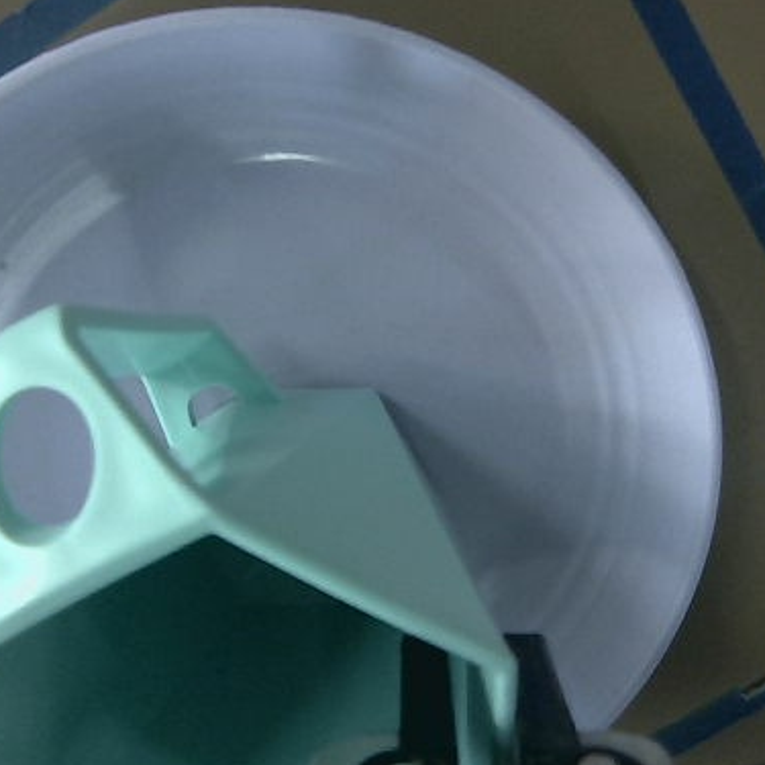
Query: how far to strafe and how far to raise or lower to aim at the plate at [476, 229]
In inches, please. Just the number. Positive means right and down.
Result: [0.2, -3.1]
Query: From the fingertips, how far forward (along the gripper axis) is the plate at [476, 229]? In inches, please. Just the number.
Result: 2.6
